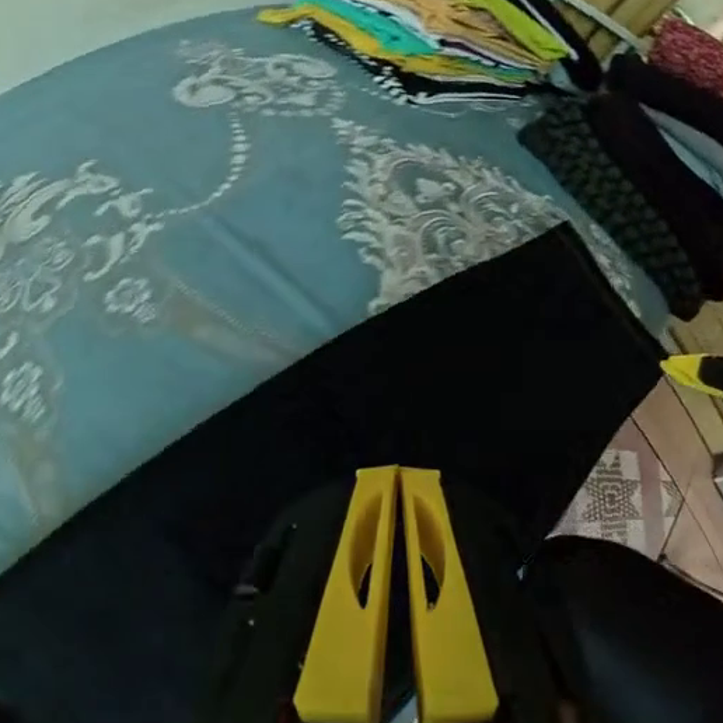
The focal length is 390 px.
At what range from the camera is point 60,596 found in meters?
0.229

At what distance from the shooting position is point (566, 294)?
21.55 inches

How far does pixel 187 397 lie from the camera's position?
14.00 inches

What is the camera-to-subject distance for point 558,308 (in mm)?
529

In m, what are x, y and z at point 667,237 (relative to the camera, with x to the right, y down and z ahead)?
(0.543, -0.274, 0.597)

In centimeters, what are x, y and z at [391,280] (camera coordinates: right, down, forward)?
(3.4, -9.6, 47.2)

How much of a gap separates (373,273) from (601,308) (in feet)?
1.193

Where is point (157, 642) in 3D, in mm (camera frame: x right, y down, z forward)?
(-169, 204, 231)

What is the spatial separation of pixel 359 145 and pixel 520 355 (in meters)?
0.397

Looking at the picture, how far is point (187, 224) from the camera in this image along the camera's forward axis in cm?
44.7

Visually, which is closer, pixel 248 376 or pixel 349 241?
pixel 248 376

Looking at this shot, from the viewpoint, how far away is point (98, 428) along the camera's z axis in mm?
323

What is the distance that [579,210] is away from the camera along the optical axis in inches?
26.80

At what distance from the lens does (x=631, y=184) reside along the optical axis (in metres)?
0.616

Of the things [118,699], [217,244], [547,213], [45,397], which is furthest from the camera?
[547,213]

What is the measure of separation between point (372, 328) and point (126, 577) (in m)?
0.336

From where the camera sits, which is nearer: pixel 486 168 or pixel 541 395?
pixel 541 395

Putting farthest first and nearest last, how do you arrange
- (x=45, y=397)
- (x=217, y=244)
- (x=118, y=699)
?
1. (x=217, y=244)
2. (x=45, y=397)
3. (x=118, y=699)

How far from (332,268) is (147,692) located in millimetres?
456

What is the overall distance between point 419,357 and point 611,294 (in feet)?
1.265

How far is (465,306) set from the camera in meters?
0.483

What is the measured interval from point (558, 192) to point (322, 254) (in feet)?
1.664

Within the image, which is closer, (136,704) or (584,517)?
(136,704)
